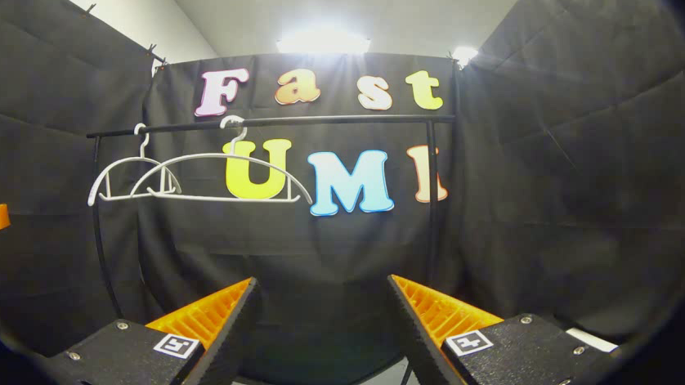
can see the black rail: Yes.
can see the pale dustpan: No.
